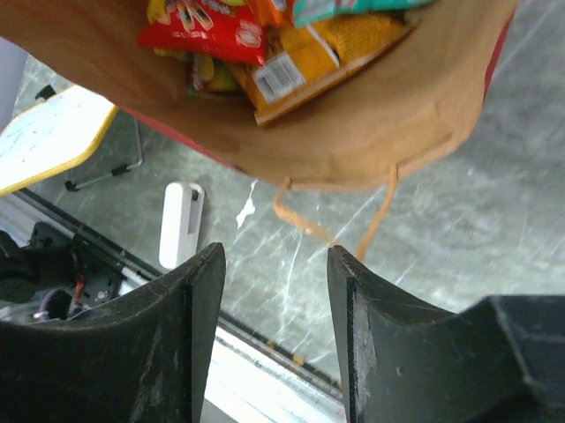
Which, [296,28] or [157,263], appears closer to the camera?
[296,28]

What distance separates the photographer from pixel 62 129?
0.402 meters

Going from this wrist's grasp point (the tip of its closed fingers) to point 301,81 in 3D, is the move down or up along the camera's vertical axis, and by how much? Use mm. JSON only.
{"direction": "up", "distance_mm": 132}

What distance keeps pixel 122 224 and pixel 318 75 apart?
0.351 m

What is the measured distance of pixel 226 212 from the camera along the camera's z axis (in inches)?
16.83

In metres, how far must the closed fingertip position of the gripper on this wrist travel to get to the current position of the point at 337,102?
0.210

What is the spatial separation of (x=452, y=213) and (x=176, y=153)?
0.342 metres

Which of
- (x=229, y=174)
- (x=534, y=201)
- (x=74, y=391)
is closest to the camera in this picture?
(x=74, y=391)

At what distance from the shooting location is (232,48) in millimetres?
296

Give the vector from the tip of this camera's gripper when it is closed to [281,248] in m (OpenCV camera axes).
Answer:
(-0.006, 0.028, 0.248)

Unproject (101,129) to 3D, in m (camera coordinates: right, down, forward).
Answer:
(-0.190, -0.080, 0.348)

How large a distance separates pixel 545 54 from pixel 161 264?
449 millimetres

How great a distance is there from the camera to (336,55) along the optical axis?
31.5 cm

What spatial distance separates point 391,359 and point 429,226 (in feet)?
0.983

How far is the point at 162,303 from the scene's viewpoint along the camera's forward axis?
0.080 meters

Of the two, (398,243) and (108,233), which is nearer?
(398,243)

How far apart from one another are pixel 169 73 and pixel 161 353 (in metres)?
0.323

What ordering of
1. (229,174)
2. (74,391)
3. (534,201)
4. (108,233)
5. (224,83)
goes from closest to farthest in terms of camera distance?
(74,391) → (534,201) → (224,83) → (229,174) → (108,233)

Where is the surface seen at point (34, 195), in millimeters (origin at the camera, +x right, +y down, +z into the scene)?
(-424, -23, 573)

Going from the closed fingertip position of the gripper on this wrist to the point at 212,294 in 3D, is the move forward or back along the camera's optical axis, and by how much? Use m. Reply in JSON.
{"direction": "back", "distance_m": 0.032}

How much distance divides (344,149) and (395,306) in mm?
198

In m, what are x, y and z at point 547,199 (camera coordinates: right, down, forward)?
(0.227, -0.008, 0.301)

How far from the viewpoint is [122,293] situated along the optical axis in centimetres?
48.6

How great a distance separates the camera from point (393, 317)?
6.9 cm

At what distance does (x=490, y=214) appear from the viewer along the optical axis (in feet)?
1.043

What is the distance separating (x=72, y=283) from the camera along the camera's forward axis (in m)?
0.500
